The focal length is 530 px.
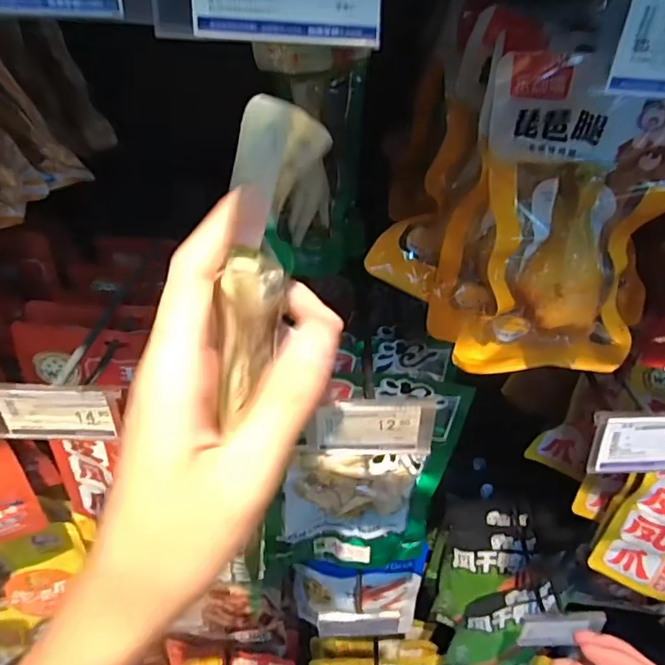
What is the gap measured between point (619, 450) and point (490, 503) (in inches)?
15.57

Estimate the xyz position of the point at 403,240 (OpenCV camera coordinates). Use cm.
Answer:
(5.3, -6.8, 38.5)

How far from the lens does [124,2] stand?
0.192m

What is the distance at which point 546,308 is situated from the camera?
299mm

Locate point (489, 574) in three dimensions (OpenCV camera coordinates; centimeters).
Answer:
(20.7, 31.5, 68.7)

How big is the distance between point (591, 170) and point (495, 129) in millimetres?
57

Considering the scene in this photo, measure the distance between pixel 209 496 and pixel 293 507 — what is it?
33.6 cm

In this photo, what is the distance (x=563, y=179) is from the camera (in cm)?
27.2

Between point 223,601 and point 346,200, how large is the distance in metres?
0.536

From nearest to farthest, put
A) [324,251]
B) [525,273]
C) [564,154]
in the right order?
[564,154] → [525,273] → [324,251]

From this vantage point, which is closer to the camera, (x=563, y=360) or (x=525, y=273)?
(x=525, y=273)

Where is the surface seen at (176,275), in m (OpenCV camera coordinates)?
(-0.056, -0.021, 0.198)

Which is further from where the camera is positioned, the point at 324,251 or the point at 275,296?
the point at 324,251

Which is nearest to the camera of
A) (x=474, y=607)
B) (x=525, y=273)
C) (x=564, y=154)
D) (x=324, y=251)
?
(x=564, y=154)

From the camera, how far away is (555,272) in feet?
0.953

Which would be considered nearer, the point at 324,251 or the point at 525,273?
the point at 525,273

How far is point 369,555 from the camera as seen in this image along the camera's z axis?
52.7 centimetres

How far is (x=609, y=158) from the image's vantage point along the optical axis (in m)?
0.265

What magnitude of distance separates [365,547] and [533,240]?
14.22 inches

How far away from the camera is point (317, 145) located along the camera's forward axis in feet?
0.707

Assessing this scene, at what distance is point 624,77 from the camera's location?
0.192m

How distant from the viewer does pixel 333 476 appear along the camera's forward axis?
1.564ft

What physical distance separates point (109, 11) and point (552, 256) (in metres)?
0.238
